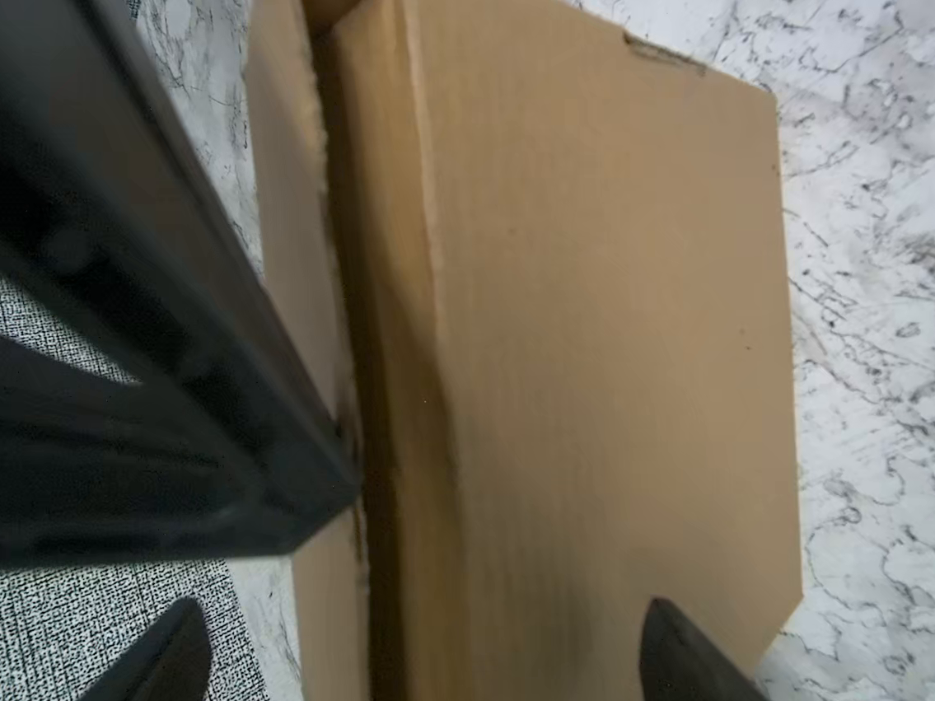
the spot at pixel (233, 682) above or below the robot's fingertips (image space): below
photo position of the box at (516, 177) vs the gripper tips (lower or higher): higher
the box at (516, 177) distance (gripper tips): 7.3cm
